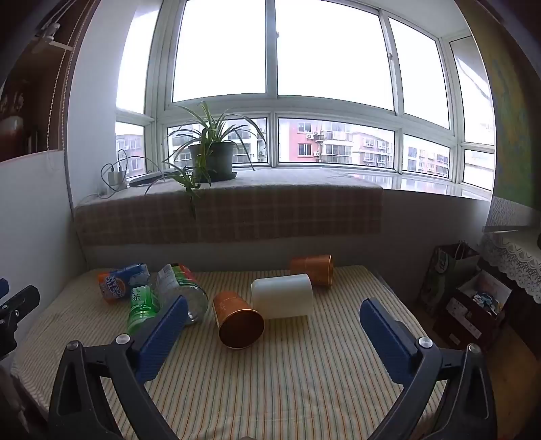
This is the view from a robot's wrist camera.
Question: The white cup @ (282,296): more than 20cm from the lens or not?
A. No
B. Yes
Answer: B.

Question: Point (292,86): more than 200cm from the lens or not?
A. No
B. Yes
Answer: A.

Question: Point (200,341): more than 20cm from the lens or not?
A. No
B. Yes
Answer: B.

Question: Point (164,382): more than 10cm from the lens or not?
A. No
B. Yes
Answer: B.

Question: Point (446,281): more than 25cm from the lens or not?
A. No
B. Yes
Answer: B.

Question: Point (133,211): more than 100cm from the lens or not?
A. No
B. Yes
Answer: A.

